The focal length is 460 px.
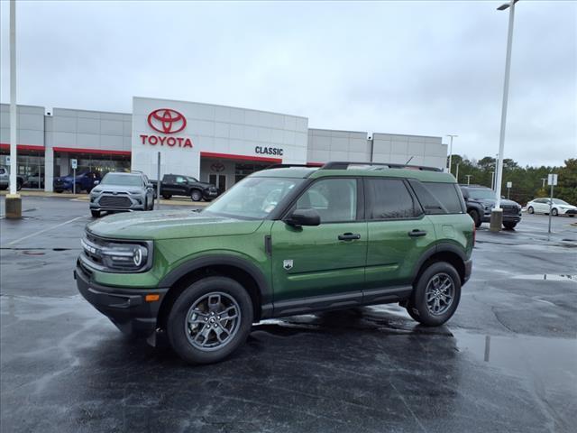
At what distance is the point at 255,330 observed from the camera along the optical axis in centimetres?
514

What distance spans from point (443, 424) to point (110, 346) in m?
3.13

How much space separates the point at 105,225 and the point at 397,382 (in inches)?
118

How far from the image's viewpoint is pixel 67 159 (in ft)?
131

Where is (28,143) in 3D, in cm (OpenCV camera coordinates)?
(-2093, -584, 3678)

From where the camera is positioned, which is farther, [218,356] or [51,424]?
[218,356]

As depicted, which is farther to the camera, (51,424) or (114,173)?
(114,173)

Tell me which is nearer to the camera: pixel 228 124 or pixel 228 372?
pixel 228 372

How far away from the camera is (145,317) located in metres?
3.79

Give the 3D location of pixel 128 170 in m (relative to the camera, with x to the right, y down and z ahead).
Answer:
(-14.44, -4.19, 41.25)

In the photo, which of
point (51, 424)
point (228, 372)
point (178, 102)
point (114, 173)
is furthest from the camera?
point (178, 102)

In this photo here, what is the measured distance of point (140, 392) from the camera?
358 centimetres

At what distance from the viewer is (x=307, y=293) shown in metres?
4.55

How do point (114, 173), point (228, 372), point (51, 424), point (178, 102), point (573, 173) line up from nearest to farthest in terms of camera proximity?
point (51, 424) < point (228, 372) < point (114, 173) < point (178, 102) < point (573, 173)

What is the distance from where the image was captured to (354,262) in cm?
480

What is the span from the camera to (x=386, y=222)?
5.10 meters

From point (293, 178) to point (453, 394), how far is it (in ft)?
8.42

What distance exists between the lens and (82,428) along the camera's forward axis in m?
3.04

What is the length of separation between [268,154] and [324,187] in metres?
34.9

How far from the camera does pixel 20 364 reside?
4.02 meters

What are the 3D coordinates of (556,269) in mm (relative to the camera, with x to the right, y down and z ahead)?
(6162, 1212, 10500)

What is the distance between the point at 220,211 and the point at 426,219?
2.46 meters

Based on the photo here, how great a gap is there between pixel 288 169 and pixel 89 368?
113 inches
